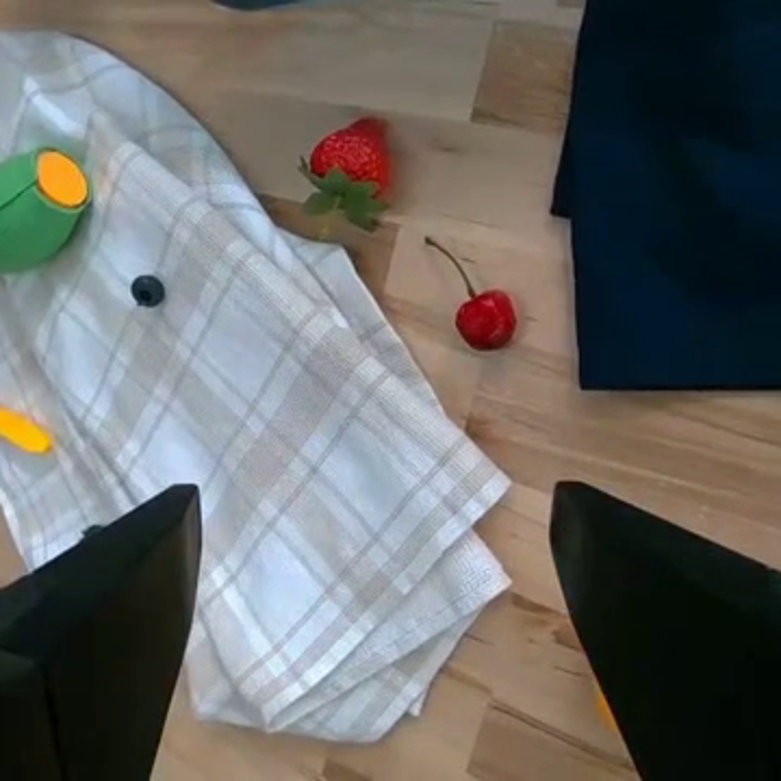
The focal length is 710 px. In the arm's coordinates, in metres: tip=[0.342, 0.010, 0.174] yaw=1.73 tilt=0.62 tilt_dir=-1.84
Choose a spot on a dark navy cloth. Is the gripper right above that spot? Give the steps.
Dark navy cloth: at (777, 183)
Spot straight below the gripper: (612, 395)
Gap right in the picture ≈ 0.047 m
Gap up in the picture ≈ 0.071 m
Picture right, in the arm's axes = (cos(yaw), sin(yaw)) = (cos(1.73), sin(1.73)) = (-0.159, 0.987)
Picture up, in the arm's axes = (-sin(yaw), cos(yaw)) = (-0.987, -0.159)
Move = gap right × picture right + gap up × picture up = 0.047 × (-0.159, 0.987) + 0.071 × (-0.987, -0.159) = (-0.078, 0.035) m
Target = tip + move = (0.342, 0.010) + (-0.078, 0.035) = (0.264, 0.045) m
Length of the move = √((-0.078)² + 0.035²) = 0.085 m
Lined up (within 0.02 m)? 0.085 ≥ 0.02, so no
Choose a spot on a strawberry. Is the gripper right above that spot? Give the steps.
Strawberry: at (343, 170)
Spot straight below the gripper: (612, 395)
Gap right in the picture ≈ -0.095 m
Gap up in the picture ≈ 0.084 m
Picture right, in the arm's axes = (cos(yaw), sin(yaw)) = (cos(1.73), sin(1.73)) = (-0.159, 0.987)
Picture up, in the arm's axes = (-sin(yaw), cos(yaw)) = (-0.987, -0.159)
Move = gap right × picture right + gap up × picture up = -0.095 × (-0.159, 0.987) + 0.084 × (-0.987, -0.159) = (-0.068, -0.107) m
Target = tip + move = (0.342, 0.010) + (-0.068, -0.107) = (0.274, -0.097) m
Length of the move = √((-0.068)² + (-0.107)²) = 0.127 m
Lined up (within 0.02 m)? 0.127 ≥ 0.02, so no
